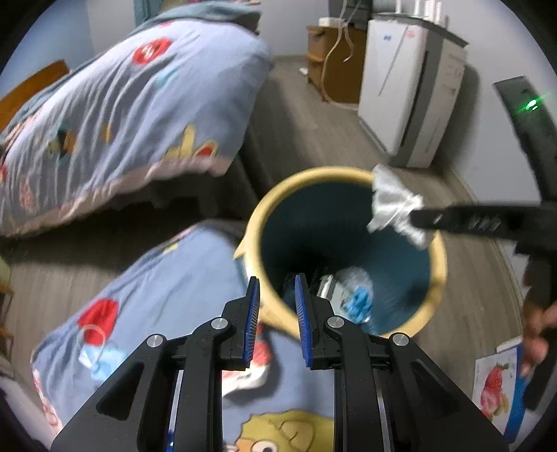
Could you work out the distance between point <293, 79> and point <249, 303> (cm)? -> 188.2 centimeters
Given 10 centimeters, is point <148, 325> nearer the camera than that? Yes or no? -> no
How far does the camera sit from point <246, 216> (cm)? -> 47.9 centimeters
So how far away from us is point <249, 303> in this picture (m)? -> 0.090 meters
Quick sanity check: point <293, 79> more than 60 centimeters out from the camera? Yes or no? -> yes
